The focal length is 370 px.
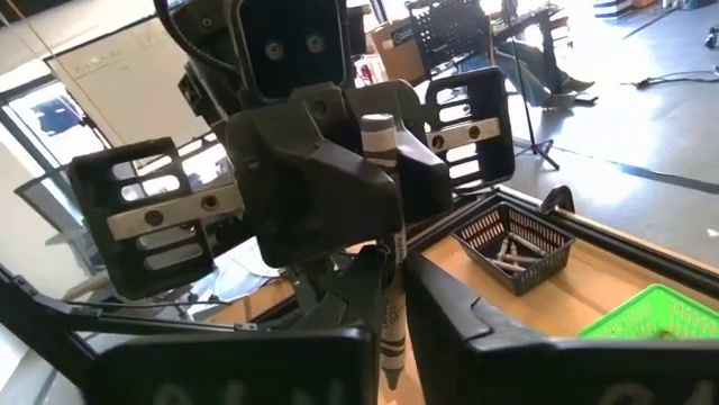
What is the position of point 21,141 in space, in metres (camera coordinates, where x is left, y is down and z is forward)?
(2.443, -0.439, 2.549)

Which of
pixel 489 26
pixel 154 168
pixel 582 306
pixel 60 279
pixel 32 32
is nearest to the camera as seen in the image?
pixel 154 168

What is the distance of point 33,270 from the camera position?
259.1cm

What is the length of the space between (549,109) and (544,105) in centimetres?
10.4

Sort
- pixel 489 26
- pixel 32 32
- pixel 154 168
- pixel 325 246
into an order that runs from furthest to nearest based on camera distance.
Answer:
pixel 32 32 > pixel 489 26 > pixel 154 168 > pixel 325 246

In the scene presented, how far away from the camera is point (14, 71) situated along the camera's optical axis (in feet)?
8.008

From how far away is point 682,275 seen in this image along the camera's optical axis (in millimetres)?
431

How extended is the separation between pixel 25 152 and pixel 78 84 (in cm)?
67.8

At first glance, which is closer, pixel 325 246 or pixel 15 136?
pixel 325 246

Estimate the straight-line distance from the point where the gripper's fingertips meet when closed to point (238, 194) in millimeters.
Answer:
73

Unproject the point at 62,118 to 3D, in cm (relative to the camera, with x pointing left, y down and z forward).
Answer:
(224.4, -62.2, 265.0)

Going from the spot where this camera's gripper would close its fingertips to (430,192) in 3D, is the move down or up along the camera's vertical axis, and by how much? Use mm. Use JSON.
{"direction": "up", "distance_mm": 21}

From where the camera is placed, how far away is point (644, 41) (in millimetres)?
3434

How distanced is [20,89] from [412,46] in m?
2.721

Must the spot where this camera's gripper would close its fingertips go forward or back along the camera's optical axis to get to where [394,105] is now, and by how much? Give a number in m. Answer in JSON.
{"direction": "forward", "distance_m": 0.037}

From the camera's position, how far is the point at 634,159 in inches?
81.40

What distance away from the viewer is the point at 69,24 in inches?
100.20

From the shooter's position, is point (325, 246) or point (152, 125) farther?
point (152, 125)

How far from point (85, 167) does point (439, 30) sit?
237.6cm

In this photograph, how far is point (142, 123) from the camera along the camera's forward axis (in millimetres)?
2657

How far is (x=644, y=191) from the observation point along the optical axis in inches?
71.32

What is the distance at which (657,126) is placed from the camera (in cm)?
223.7

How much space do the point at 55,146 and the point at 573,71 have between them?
419.3cm

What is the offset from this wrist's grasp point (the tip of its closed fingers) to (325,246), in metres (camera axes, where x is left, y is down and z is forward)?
(0.024, -0.004, 0.010)

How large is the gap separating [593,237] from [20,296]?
0.777 meters

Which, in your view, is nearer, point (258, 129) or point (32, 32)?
point (258, 129)

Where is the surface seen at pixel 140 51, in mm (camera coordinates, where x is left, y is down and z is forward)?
(1598, -1075, 2548)
